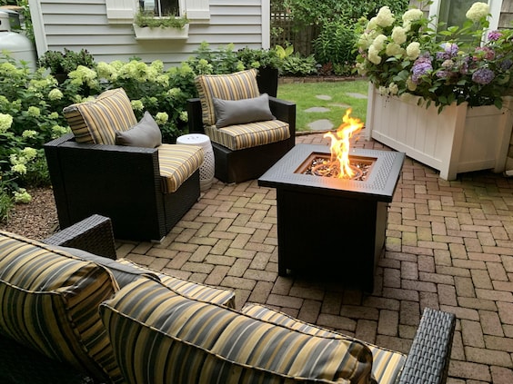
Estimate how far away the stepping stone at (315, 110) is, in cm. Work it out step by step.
Edges: (305, 109), (329, 109)
Actual span ≈ 34.2 cm
Span in the image = 329 - 305 = 24 px
Focal length ≈ 460 px
Distance = focal length * actual span / span in the image = 460 * 34.2 / 24 = 655.5 cm
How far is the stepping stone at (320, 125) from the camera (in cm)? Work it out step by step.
Edges: (307, 125), (333, 124)
Actual span ≈ 33.1 cm
Span in the image = sqrt((333 - 307)^2 + (125 - 124)^2) = 26 px
Distance = focal length * actual span / span in the image = 460 * 33.1 / 26 = 585.6 cm
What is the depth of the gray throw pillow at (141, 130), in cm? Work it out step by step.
Edges: (115, 133), (161, 133)
Actual span ≈ 31.7 cm
Span in the image = 161 - 115 = 46 px
Distance = focal length * actual span / span in the image = 460 * 31.7 / 46 = 317.0 cm
